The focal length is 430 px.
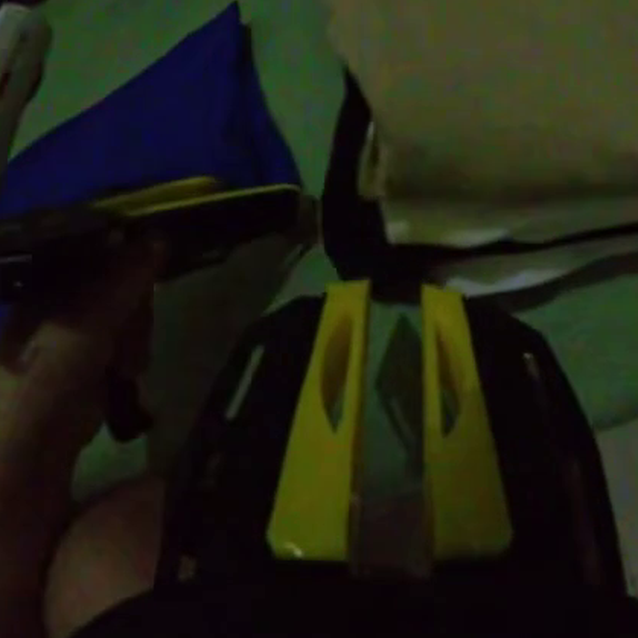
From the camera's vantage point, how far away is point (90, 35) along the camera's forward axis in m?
0.780

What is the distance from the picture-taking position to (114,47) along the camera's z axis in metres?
0.682

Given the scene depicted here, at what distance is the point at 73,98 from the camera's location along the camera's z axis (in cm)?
65.1

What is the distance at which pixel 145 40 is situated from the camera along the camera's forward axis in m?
0.643
